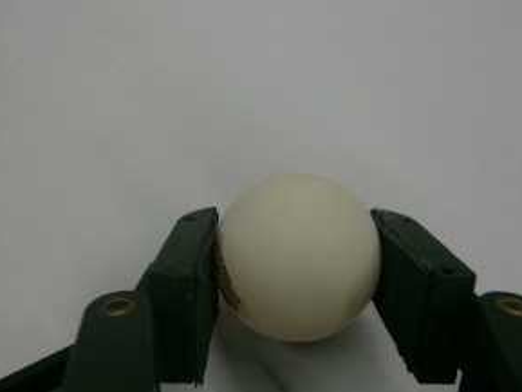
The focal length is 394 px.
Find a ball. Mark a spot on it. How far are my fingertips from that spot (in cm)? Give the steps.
Where the fingertips would meet: at (292, 239), depth ≈ 11.2 cm
Ball: at (299, 257), depth ≈ 7.2 cm
Ahead = object depth - fingertip depth = 7.2 - 11.2 = -4.0 cm
Right of the fingertips ≈ -0.2 cm
Down from the fingertips ≈ 0.1 cm
Distance = sqrt(ahead^2 + right^2 + down^2) = sqrt((-4.0)^2 + (-0.2)^2 + 0.1^2) = 4.0 cm
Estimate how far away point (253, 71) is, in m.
0.151
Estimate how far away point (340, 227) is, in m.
0.077
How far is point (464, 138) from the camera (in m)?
0.146
